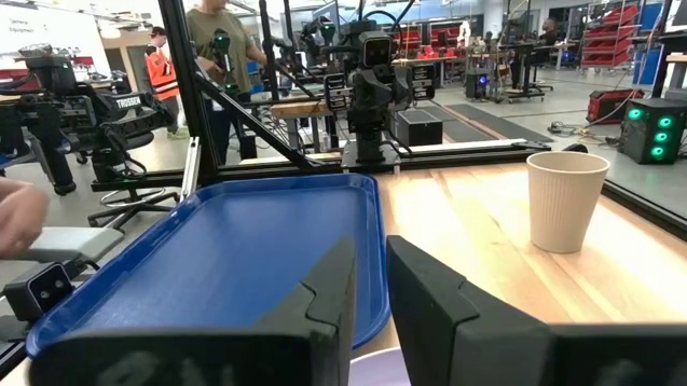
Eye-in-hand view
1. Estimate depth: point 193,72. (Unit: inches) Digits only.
27.2
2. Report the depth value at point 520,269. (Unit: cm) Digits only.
39.4
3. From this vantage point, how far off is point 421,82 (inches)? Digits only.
23.3
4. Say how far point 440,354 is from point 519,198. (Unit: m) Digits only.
0.554
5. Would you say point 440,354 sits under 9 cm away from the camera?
yes
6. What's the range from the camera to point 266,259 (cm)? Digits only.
45.9
